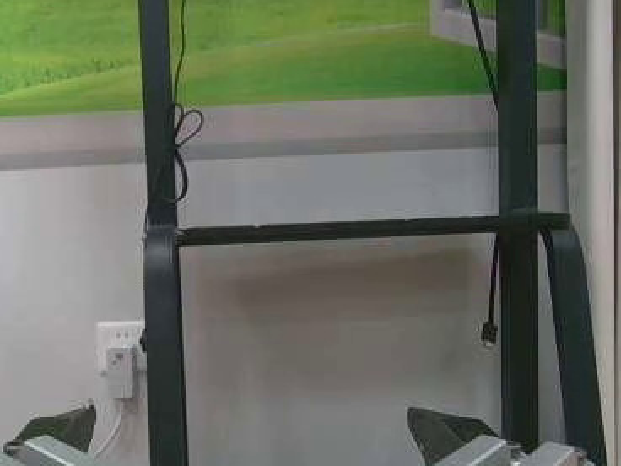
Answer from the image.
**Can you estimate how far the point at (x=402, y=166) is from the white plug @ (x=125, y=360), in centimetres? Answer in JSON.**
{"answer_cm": 54.6}

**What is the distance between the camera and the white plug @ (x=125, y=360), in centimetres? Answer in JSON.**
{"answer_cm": 102.6}

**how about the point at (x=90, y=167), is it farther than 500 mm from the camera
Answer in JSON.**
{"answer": true}

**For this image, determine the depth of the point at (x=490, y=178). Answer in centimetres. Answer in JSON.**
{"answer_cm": 112.6}

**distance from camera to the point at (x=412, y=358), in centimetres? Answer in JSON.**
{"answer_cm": 111.9}

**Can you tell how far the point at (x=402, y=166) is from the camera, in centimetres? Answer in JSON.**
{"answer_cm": 110.7}

